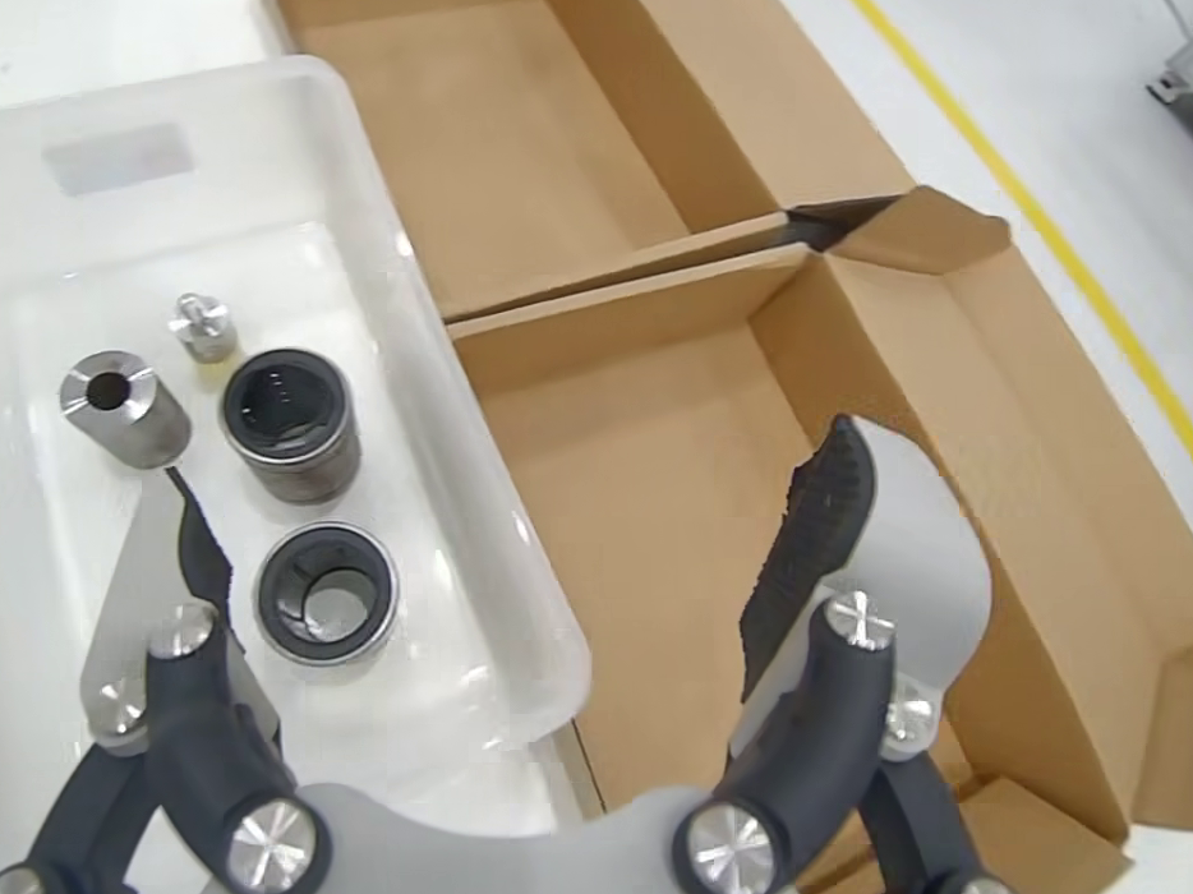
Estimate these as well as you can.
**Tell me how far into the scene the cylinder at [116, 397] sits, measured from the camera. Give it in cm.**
26.6 cm

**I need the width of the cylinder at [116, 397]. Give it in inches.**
1.5 in

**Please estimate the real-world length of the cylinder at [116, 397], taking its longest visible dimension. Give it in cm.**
5.9 cm

